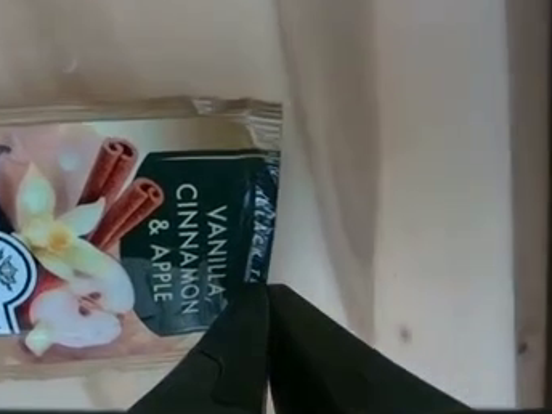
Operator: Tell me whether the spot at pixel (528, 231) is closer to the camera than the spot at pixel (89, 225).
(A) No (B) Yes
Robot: A
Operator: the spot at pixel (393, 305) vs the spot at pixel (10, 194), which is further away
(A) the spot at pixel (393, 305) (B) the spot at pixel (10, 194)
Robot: A
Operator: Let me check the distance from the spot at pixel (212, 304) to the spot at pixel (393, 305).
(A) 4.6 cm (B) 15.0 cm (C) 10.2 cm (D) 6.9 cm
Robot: A
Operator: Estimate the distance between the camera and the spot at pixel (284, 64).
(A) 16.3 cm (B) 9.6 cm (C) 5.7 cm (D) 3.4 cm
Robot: B
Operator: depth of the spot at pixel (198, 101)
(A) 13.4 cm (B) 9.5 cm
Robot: B
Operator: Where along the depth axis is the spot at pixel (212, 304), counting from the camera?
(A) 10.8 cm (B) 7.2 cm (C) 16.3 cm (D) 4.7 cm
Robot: A
